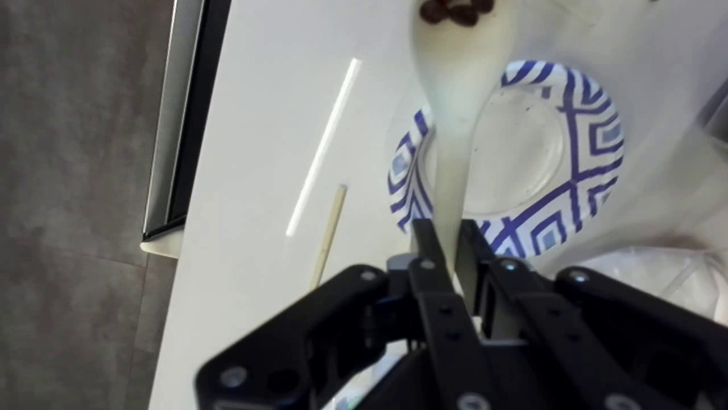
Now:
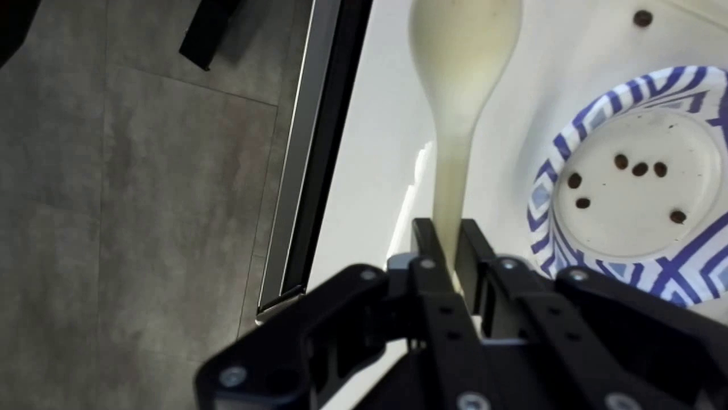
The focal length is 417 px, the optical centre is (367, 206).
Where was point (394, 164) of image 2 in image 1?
[272, 117]
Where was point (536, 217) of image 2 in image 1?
[394, 183]
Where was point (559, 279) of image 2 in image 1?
on the gripper
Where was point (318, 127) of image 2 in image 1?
[200, 61]
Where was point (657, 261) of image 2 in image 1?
[502, 219]
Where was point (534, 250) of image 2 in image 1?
[393, 210]
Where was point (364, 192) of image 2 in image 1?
[242, 141]
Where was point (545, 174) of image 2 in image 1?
[404, 146]
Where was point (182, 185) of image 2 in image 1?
[78, 73]
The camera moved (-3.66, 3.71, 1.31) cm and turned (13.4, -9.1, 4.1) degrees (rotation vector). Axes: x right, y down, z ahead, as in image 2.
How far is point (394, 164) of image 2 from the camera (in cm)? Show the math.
Match in image 1: (272, 117)
Lens distortion: small
Without the rotation = (272, 117) rotated by (-13.4, 9.1, -4.1) degrees = (339, 221)
Shift in y = 221 - 164 = 57 px
Pixels from centre = 221 - 206 = 15 px
Depth = (focal length × move down - pixels from centre × move ahead) / shift = (417 × 3.71 - 15 × 1.31) / 57 = (1547.07 - 19.65) / 57 = 1527.42 / 57 = 26.8 cm
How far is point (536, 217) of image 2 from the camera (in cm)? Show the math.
Match in image 1: (394, 183)
Lens distortion: small
Without the rotation = (394, 183) rotated by (-13.4, 9.1, -4.1) degrees = (465, 278)
Shift in x = 465 - 536 = -71 px
Pixels from centre = 465 - 367 = 98 px
Depth = (focal length × move right - pixels from centre × move ahead) / shift = (417 × (-3.66) - 98 × 1.31) / (-71) = (-1526.22 - 128.38) / (-71) = -1654.6 / (-71) = 23.3 cm
